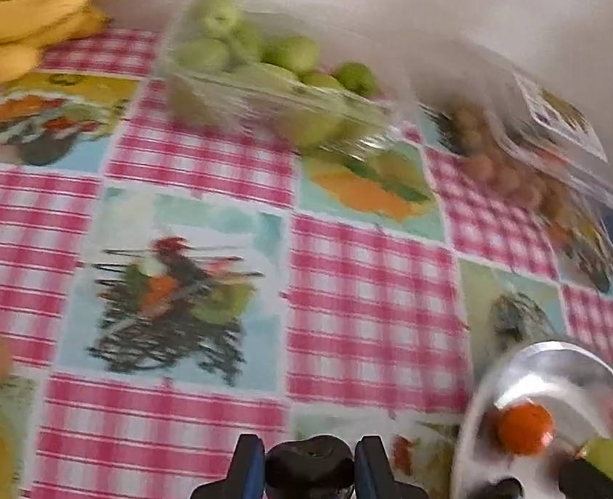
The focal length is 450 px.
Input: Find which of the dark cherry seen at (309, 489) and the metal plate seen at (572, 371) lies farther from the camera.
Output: Measured from the camera, the farther of the dark cherry seen at (309, 489) and the metal plate seen at (572, 371) is the metal plate.
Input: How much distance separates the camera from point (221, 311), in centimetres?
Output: Relative to the camera, point (221, 311) sits at a depth of 23.7 centimetres.
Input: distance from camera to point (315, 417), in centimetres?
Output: The depth of point (315, 417) is 22.0 centimetres.
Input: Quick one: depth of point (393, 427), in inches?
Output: The estimated depth of point (393, 427) from the camera is 9.0 inches.
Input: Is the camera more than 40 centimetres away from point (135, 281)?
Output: No.
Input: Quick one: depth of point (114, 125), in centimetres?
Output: From the viewpoint of this photo, point (114, 125) is 28.9 centimetres away.
